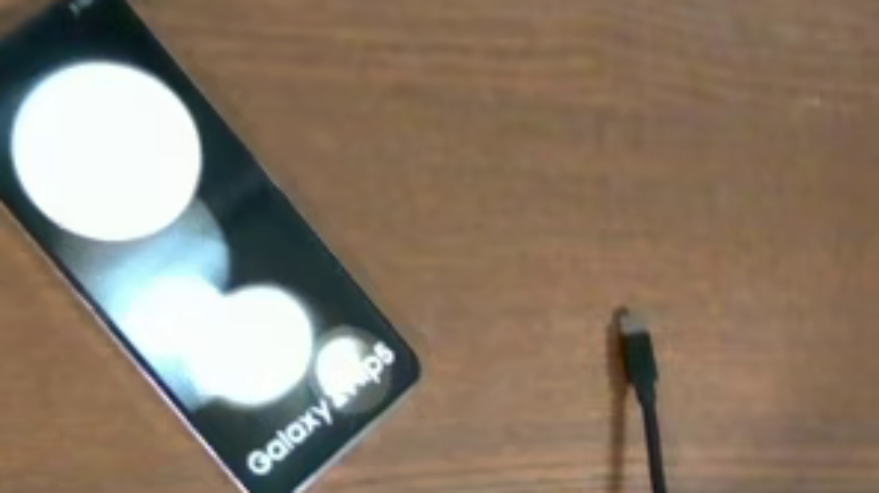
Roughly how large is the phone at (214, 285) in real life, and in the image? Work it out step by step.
True span ≈ 16.5 cm
Edges: (6, 33), (348, 448)
Apparent span = sqrt((348 - 6)^2 + (448 - 33)^2) = 538 px
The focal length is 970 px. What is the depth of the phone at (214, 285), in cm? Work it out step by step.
Distance = focal length * true span / apparent span = 970 * 16.5 / 538 = 29.7 cm
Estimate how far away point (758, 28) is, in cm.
38.1
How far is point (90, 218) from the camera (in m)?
0.29
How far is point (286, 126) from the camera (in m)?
0.32
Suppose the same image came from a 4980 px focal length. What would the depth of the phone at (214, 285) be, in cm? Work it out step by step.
Distance = focal length * true span / apparent span = 4980 * 16.5 / 538 = 152.7 cm
